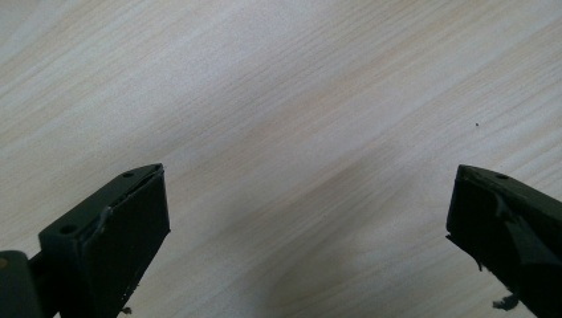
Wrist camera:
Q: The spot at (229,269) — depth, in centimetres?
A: About 12.7 centimetres from the camera.
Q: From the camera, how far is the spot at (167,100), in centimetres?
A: 12.7 centimetres.
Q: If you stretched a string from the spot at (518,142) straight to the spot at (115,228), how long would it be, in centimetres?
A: That's roughly 15.8 centimetres.
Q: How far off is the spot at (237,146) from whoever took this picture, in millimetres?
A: It's 127 millimetres away.
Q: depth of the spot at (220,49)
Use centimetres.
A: 12.6 centimetres or so.
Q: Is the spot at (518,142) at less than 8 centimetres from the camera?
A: no
